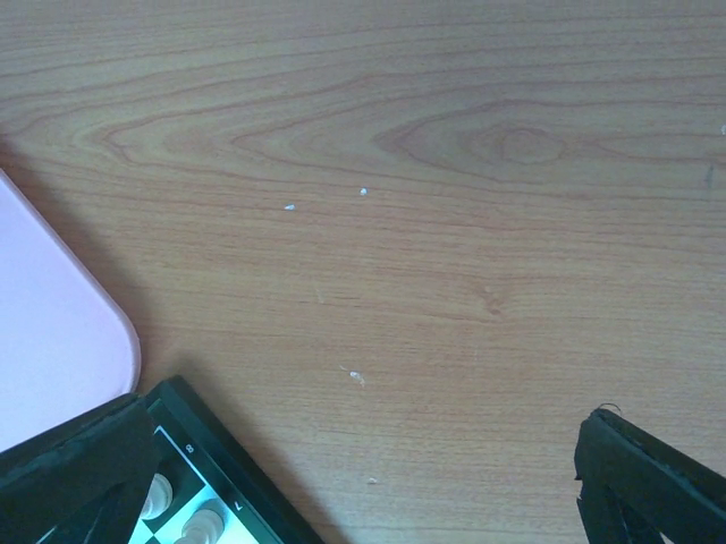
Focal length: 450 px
Input: Estimate the distance between the camera and point (395, 71). A rough figure will do.
Output: Approx. 211 mm.
Input: Give me the range from the camera to point (429, 346). A rough figure will do.
Output: Approx. 200 mm.
Input: Calculate the distance from point (452, 96) to point (107, 365). A rough figure will do.
Output: Approx. 207 mm.
Input: What's the depth to point (107, 365)? A rough figure will do.
Output: Approx. 211 mm.
Input: Compute the depth of point (480, 430) in camera coordinates. A rough figure will do.
Output: Approx. 195 mm.
Input: how far away is point (452, 96) from the camera in this shot
A rough figure will do.
Output: Approx. 207 mm.
Input: Say the depth of point (539, 294). A rough figure will do.
Output: Approx. 197 mm.
